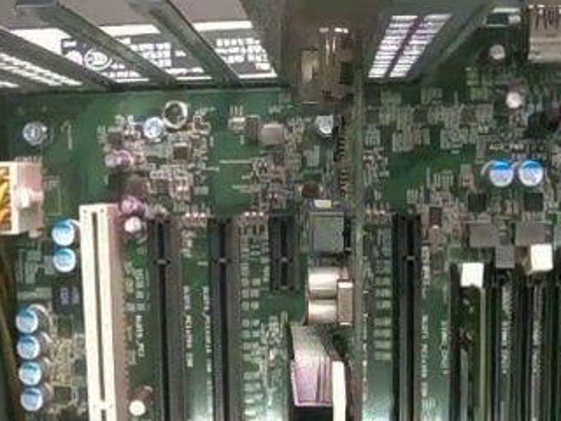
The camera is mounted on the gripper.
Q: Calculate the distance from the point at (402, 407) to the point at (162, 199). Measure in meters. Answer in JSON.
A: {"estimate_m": 0.109}
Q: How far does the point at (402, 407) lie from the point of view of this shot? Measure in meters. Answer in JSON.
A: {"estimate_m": 0.232}
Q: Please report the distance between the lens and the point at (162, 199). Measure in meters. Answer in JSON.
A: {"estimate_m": 0.238}
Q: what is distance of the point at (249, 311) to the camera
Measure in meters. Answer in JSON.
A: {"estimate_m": 0.237}
